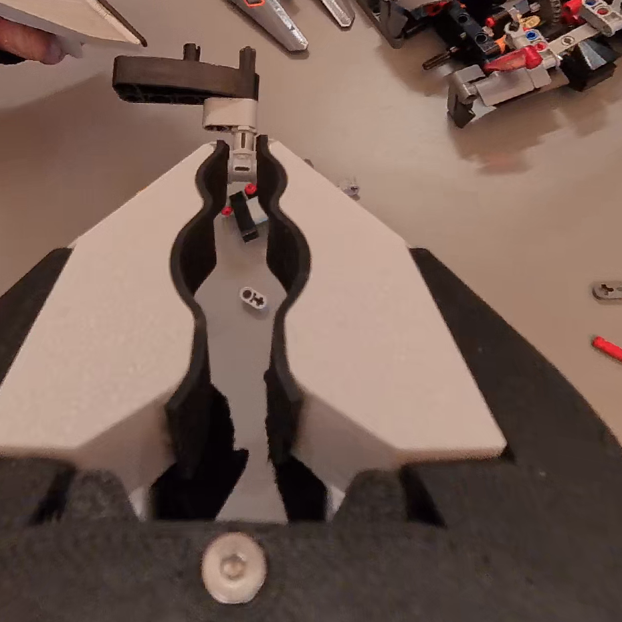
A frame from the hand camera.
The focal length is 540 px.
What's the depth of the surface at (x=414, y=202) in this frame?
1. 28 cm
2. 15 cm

1.

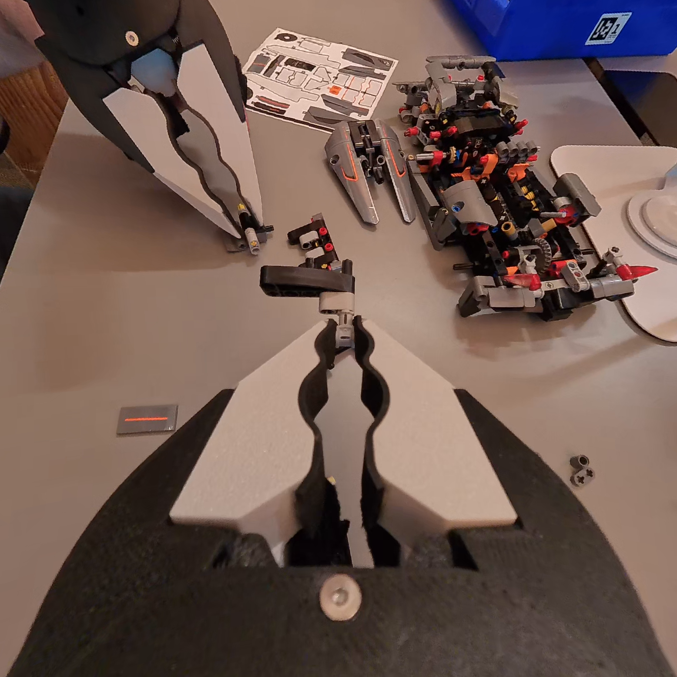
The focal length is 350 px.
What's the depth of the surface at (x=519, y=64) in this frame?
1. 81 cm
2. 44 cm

2.

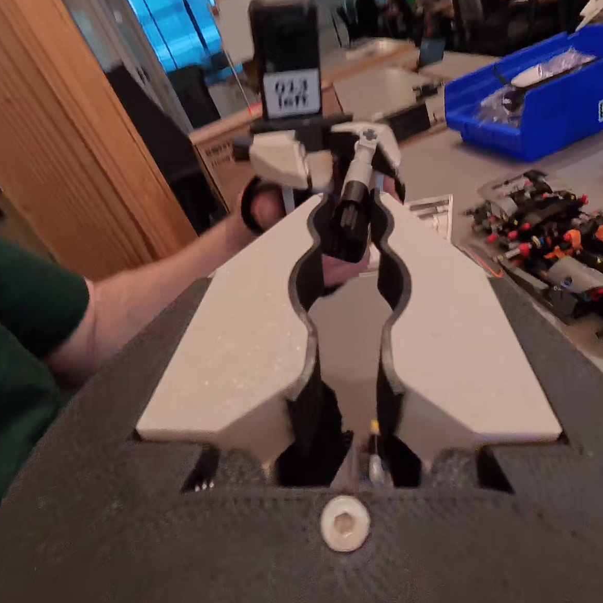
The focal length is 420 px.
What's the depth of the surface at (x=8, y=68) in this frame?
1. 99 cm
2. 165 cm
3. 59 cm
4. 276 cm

3.

